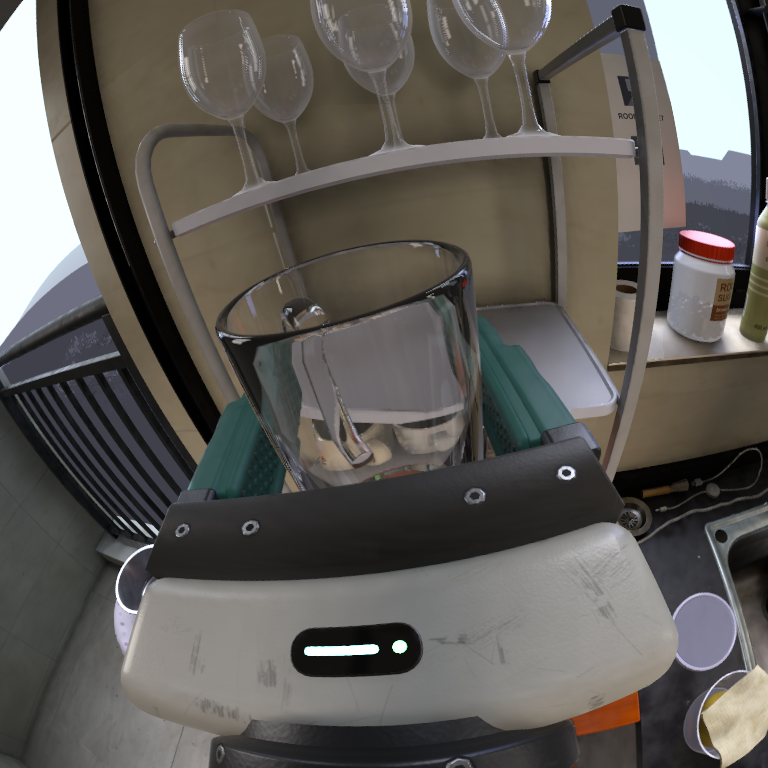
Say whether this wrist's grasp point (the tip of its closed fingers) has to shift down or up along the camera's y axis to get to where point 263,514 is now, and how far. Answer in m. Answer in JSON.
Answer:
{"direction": "down", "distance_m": 0.034}

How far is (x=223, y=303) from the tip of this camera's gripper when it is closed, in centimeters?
37.4

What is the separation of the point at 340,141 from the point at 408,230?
0.123 metres

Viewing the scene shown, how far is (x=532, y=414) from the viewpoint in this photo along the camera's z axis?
0.284 ft

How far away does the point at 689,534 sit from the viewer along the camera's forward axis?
0.414m

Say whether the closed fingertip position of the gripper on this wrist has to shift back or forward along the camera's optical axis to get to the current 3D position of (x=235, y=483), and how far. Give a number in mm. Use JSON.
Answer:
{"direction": "back", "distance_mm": 63}

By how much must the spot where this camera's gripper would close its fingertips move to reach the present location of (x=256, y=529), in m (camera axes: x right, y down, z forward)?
(-0.020, 0.036, -0.091)

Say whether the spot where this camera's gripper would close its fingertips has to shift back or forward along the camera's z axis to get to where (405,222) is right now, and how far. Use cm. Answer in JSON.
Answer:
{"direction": "forward", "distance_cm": 20.3}

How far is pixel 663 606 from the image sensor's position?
0.109ft

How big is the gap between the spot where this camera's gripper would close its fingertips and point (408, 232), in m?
0.263

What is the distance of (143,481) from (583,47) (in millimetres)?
7654

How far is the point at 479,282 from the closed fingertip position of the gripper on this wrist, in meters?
0.278

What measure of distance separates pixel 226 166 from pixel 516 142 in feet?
1.130

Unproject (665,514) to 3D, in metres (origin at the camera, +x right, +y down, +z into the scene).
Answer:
(0.499, 0.231, 0.464)

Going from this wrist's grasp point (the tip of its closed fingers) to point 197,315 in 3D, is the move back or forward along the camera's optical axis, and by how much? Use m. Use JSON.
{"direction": "forward", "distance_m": 0.068}

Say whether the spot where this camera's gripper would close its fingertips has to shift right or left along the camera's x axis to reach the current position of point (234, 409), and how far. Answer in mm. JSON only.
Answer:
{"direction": "left", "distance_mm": 49}

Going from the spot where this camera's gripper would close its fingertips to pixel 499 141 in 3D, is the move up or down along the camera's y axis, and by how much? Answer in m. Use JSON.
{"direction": "up", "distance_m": 0.109}

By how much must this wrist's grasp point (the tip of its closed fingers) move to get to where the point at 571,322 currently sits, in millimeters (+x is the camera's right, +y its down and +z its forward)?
(192, -54, 167)

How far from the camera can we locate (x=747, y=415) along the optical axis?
1.351ft

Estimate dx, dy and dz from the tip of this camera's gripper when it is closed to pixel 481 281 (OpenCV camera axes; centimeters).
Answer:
(11.5, -10.8, 22.9)
